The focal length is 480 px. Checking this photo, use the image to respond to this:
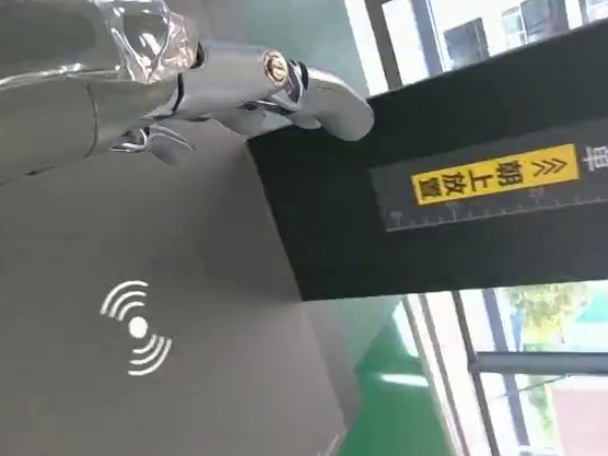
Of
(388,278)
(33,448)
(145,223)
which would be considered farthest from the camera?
(388,278)

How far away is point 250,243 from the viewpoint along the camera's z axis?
364mm

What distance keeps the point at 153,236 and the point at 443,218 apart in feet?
0.618

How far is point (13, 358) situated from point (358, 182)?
240mm

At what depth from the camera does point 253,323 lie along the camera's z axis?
346mm

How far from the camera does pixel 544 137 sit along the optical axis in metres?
0.289

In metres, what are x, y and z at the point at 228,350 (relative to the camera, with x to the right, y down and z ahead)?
(-0.052, 0.083, 0.314)

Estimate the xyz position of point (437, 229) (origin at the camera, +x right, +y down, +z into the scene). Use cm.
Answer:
(8.8, 0.1, 33.1)

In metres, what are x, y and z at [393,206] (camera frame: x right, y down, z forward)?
(0.060, -0.015, 0.338)

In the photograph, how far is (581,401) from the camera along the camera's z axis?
10.744 feet

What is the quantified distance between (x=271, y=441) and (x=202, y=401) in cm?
8.4

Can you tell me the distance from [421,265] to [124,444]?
225mm

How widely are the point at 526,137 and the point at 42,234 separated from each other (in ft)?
0.882

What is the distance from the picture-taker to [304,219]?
371 millimetres

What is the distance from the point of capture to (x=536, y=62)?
0.279 metres

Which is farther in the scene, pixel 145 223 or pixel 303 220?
pixel 303 220

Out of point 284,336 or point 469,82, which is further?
point 284,336

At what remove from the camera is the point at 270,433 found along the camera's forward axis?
0.339 metres

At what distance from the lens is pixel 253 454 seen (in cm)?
31.5

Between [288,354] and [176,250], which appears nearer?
[176,250]

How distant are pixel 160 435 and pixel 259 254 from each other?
0.527 feet

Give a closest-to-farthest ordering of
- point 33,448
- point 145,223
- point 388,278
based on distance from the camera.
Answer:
1. point 33,448
2. point 145,223
3. point 388,278

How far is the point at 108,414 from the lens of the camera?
0.221 m
